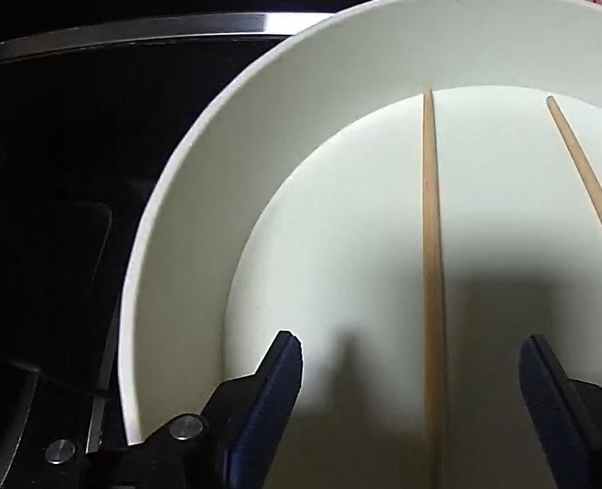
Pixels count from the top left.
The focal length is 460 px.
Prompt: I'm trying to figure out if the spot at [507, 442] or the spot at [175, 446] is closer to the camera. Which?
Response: The spot at [175, 446].

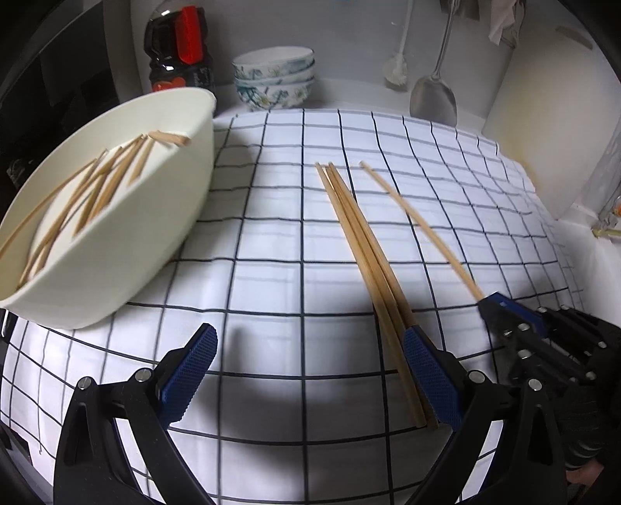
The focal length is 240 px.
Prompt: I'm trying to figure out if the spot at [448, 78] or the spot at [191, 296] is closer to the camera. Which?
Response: The spot at [191, 296].

